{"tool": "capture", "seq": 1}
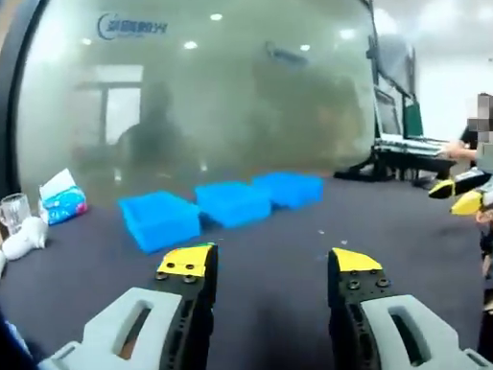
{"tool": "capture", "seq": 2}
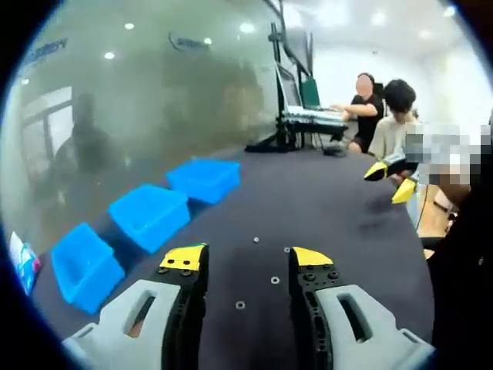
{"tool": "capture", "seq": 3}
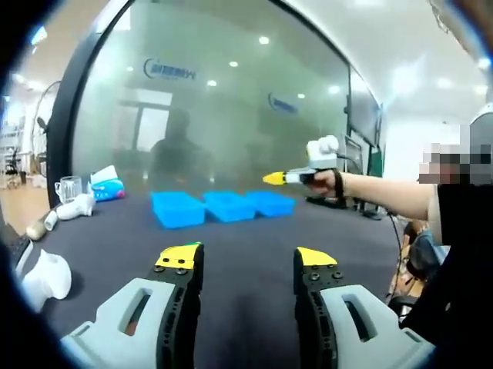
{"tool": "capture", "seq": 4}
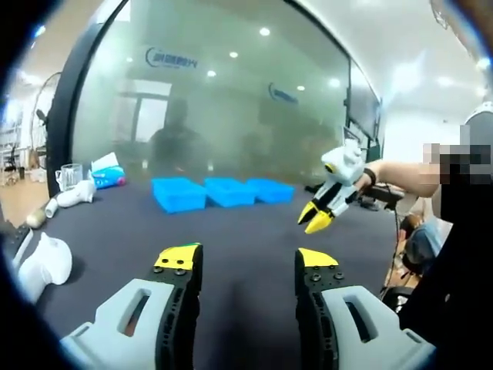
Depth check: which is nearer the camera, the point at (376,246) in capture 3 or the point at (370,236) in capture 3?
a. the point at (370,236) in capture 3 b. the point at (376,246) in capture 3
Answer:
b
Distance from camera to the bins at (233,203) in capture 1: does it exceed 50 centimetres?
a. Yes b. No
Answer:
b
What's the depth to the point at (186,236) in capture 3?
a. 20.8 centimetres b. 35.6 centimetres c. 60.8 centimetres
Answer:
b
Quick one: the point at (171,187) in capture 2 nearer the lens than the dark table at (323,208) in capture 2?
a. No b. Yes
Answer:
a
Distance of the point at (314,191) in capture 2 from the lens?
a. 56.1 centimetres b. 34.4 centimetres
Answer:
b
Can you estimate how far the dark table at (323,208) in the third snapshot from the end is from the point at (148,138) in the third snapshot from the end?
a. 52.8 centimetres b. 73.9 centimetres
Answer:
a
